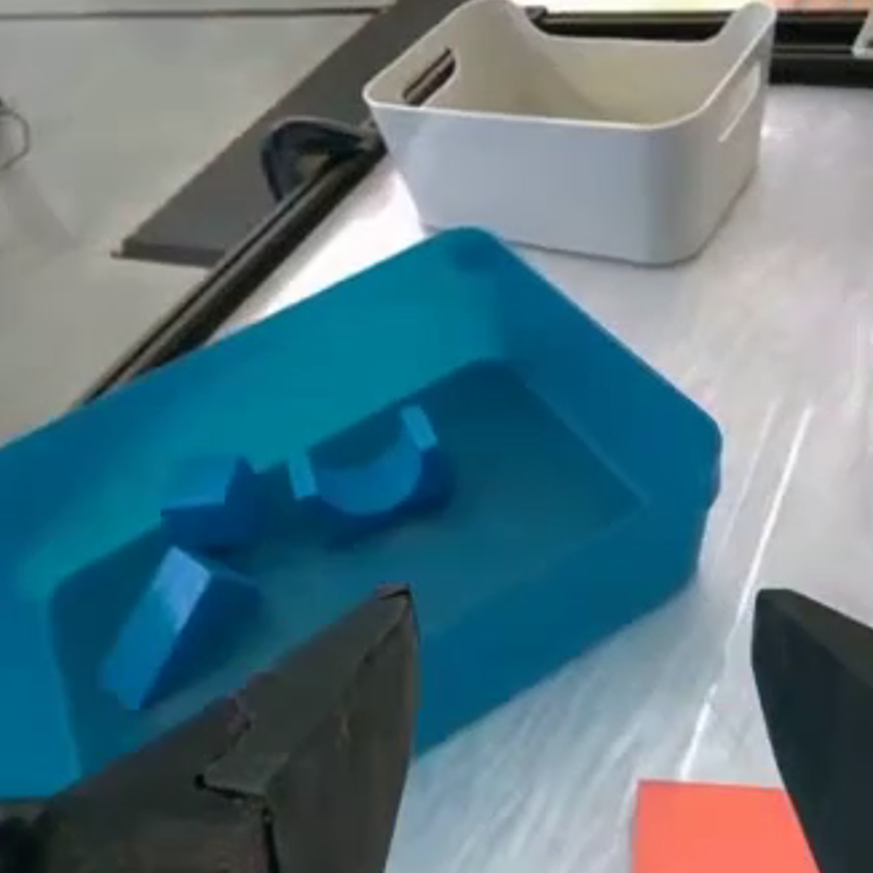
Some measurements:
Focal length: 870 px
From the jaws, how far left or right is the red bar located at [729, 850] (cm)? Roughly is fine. right 5 cm
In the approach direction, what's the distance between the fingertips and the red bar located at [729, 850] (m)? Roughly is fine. 0.10 m
